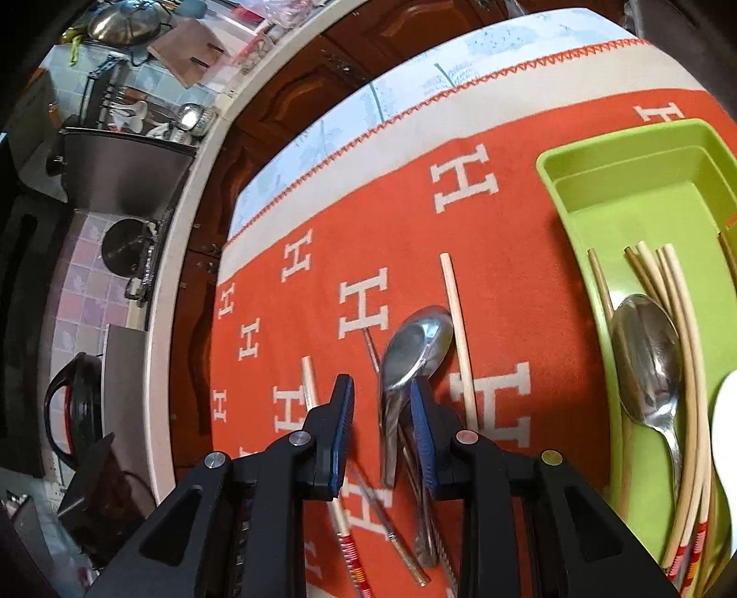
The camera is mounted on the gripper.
How far is point x=472, y=105 from where the picture was taken (millimeters)?
=> 175 millimetres
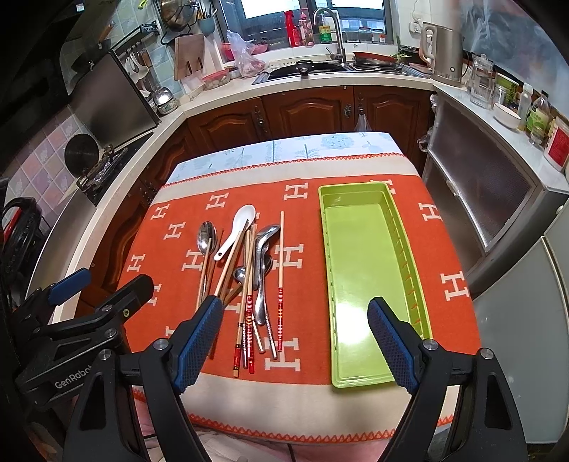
How far is point x=251, y=224 from where the picture was taken (millimeters)?
=> 380 millimetres
